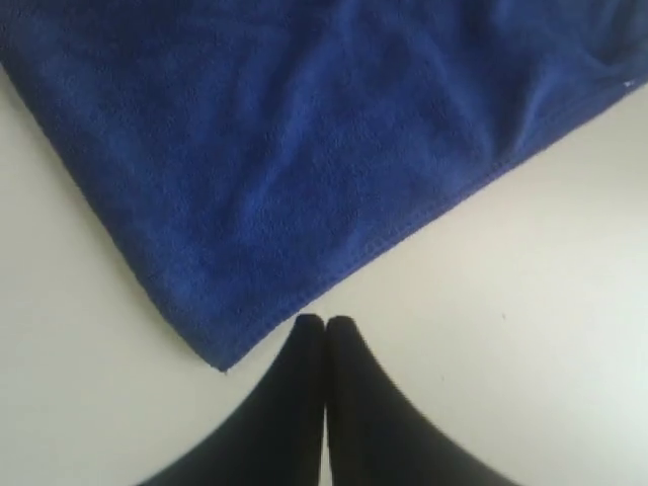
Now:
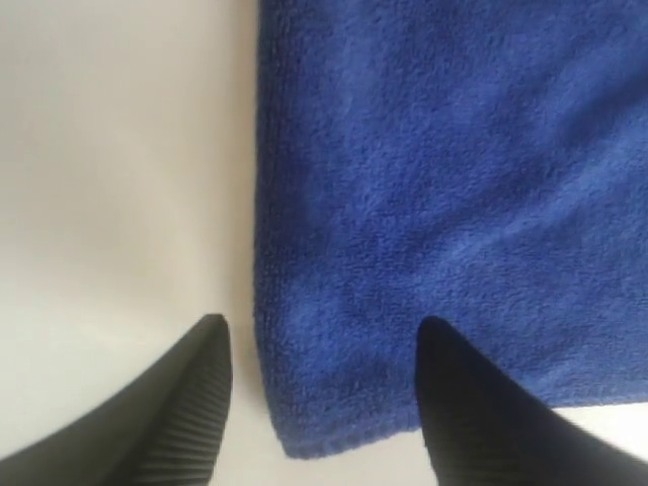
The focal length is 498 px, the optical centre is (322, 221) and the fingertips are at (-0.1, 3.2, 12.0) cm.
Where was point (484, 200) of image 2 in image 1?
[245, 172]
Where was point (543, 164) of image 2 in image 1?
[261, 135]
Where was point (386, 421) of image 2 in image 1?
[267, 320]
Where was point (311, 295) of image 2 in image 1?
[180, 277]
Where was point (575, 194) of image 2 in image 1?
[292, 140]
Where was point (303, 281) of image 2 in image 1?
[169, 272]
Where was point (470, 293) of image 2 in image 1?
[274, 224]
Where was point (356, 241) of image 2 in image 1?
[189, 234]
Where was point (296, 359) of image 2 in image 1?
[191, 315]
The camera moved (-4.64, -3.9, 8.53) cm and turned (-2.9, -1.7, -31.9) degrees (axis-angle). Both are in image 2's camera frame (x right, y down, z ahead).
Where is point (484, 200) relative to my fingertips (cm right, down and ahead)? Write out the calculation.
Match in image 1: (245, 172)
Lens distortion: small
Corrected for the turn = (245, 172) rotated by (2.9, 1.7, 31.9) degrees = (303, 118)
Parallax in x = 303 − 484 = -181 px
Pixels from centre = 303 − 322 = -19 px
Depth = (focal length × move right − pixels from centre × move ahead) ÷ parallax = (498 × (-4.64) − (-19) × 8.53) ÷ (-181) = (-2310.72 − (-162.07)) ÷ (-181) = -2148.65 ÷ (-181) = 11.9 cm
Right of the camera = (x − centre x) × depth ÷ focal length = (484 − 322) × 11.9 ÷ 498 = 3.9 cm
Down from the camera = (y − centre y) × depth ÷ focal length = (200 − 221) × 11.9 ÷ 498 = -0.5 cm
From the fingertips = (right, down, depth) − fingertips = (3.9, -0.5, 11.9) − (-0.1, 3.2, 12.0) = (4.0, -3.7, -0.1) cm
Between the fingers? no
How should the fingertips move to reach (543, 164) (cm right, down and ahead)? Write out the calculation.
Match in image 1: (261, 135)
Lens distortion: small
Corrected for the turn = (261, 135) rotated by (2.9, 1.7, 31.9) degrees = (337, 95)
Parallax in x = 337 − 543 = -206 px
Pixels from centre = 337 − 322 = 15 px
Depth = (focal length × move right − pixels from centre × move ahead) ÷ parallax = (498 × (-4.64) − 15 × 8.53) ÷ (-206) = (-2310.72 − 127.95) ÷ (-206) = -2438.67 ÷ (-206) = 11.8 cm
Right of the camera = (x − centre x) × depth ÷ focal length = (543 − 322) × 11.8 ÷ 498 = 5.2 cm
Down from the camera = (y − centre y) × depth ÷ focal length = (164 − 221) × 11.8 ÷ 498 = -1.4 cm
From the fingertips = (right, down, depth) − fingertips = (5.2, -1.4, 11.8) − (-0.1, 3.2, 12.0) = (5.3, -4.6, -0.2) cm
Between the fingers? no
